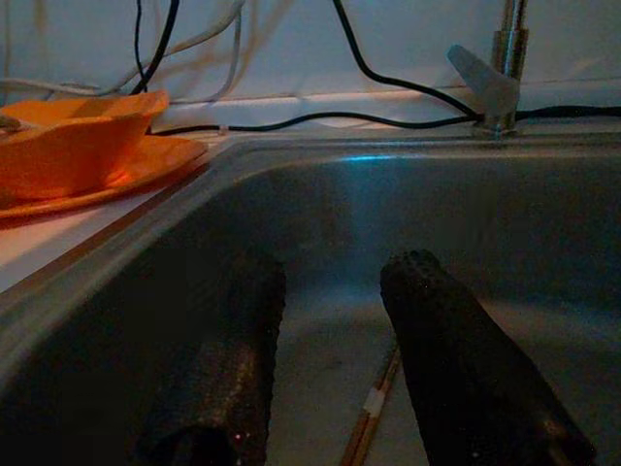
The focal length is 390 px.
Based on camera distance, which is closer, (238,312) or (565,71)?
(238,312)

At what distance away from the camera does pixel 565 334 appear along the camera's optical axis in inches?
13.19

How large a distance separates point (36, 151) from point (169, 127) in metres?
0.24

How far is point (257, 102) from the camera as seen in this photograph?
1.447 feet

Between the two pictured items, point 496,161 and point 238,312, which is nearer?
point 238,312

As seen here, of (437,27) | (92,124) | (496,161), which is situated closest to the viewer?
(92,124)

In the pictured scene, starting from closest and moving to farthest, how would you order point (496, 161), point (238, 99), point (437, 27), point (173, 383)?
point (173, 383)
point (496, 161)
point (437, 27)
point (238, 99)

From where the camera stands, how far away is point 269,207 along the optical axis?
34.0cm

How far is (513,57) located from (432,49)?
8.3cm

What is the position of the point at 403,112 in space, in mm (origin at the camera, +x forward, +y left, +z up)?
(401, -95, 121)

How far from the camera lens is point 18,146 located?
235 millimetres

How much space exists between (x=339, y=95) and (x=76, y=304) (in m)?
0.33

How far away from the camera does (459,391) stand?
0.06 meters

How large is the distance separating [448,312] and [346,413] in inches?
10.35

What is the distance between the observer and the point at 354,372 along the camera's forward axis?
0.34m

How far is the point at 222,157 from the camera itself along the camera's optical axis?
363 mm

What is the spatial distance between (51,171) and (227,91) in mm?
233

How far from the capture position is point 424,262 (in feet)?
0.30

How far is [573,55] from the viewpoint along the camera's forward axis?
0.34m

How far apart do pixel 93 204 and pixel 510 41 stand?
346 millimetres

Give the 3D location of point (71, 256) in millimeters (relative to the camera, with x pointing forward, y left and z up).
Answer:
(218, 134, -15)

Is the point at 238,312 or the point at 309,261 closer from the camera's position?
the point at 238,312

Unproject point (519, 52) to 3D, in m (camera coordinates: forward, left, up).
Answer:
(0.317, -0.170, 0.144)
